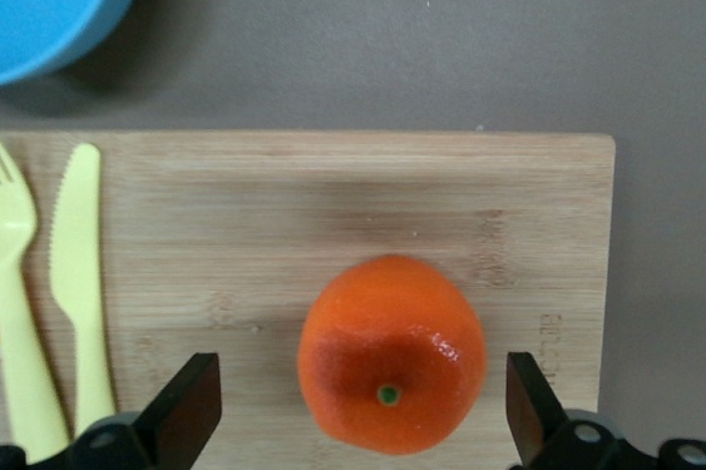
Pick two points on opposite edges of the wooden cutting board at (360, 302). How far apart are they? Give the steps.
Physical size ~ 26.1 cm
Edges: (32, 301), (604, 304)
Size in the image = sqrt((604 - 32)**2 + (304 - 301)**2) = 572 px
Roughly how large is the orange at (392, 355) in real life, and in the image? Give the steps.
Physical size ~ 7.3 cm
Edges: (366, 448), (419, 261)
Size in the image = sqrt((419 - 366)**2 + (448 - 261)**2) = 194 px
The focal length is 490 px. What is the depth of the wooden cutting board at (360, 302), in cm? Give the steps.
Distance = focal length * physical size / size in the image = 490 * 26.1 / 572 = 22.4 cm
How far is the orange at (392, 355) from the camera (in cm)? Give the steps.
Distance = focal length * physical size / size in the image = 490 * 7.3 / 194 = 18.4 cm
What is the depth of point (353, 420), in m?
0.171
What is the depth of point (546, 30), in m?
0.225
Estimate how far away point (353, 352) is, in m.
0.170
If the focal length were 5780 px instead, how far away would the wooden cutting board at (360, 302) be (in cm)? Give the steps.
Distance = focal length * physical size / size in the image = 5780 * 26.1 / 572 = 263.7 cm
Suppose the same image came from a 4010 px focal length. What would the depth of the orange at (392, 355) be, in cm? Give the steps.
Distance = focal length * physical size / size in the image = 4010 * 7.3 / 194 = 150.9 cm
